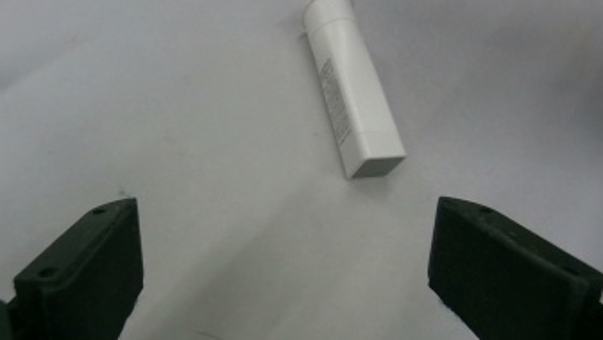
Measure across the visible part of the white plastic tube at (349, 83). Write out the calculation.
Real size ~ 2.4 cm
Endpoints: (324, 92), (377, 74)
Size in pixels = sqrt((377 - 324)**2 + (92 - 74)**2) = 56 px
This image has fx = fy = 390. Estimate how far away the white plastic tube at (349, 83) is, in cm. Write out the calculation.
Depth = focal length * real size / size in pixels = 390 * 2.4 / 56 = 16.7 cm
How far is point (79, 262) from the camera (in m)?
0.07
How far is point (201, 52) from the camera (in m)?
0.19
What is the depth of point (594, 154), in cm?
20.0
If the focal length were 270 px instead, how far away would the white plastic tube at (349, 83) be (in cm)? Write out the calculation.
Depth = focal length * real size / size in pixels = 270 * 2.4 / 56 = 11.6 cm
